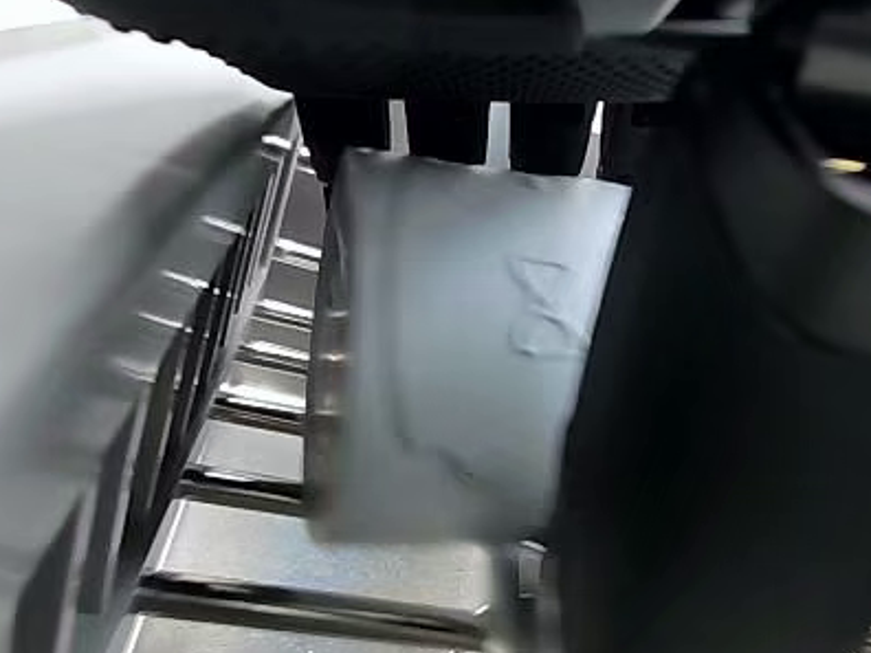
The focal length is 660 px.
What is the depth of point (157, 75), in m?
0.13
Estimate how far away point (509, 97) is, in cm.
7.4
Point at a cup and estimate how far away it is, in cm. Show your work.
Location: (462, 328)
Opposite edges: (435, 545), (482, 167)
Size in pixels = sqrt((482 - 435)^2 + (545 - 167)^2) = 381 px
Physical size: about 5.2 cm
Depth = focal length * physical size / size in pixels = 660 * 5.2 / 381 = 9.0 cm
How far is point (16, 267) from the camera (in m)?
0.07
